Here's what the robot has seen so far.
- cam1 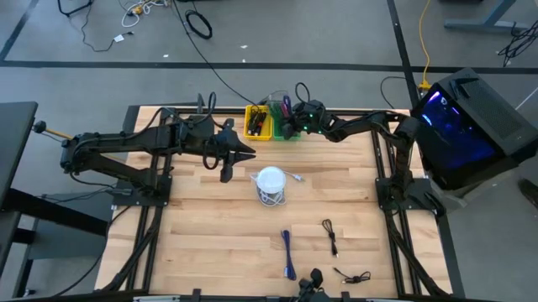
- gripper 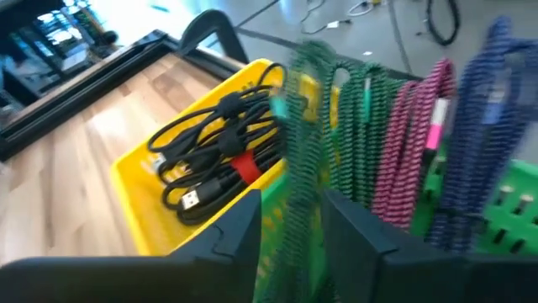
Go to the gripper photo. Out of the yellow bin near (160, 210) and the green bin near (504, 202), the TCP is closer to the green bin.
